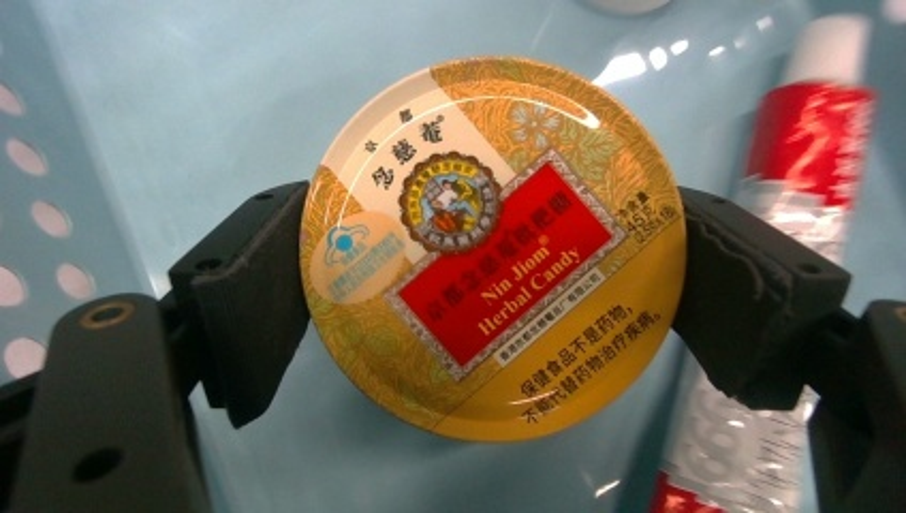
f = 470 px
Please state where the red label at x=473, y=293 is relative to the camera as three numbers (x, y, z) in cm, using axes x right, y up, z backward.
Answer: (0.3, -0.6, -7.6)
